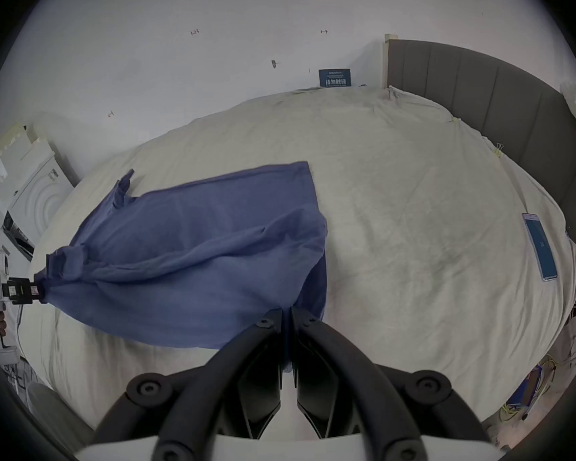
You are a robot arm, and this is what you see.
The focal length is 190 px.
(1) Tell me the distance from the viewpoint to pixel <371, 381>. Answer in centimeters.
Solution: approximately 4.5 centimeters
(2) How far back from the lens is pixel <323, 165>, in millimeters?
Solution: approximately 334 millimeters
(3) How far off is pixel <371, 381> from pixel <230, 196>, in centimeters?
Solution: approximately 30.4 centimeters
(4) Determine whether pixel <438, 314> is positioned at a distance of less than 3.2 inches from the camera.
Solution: no
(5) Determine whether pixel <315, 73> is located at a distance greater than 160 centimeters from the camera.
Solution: no
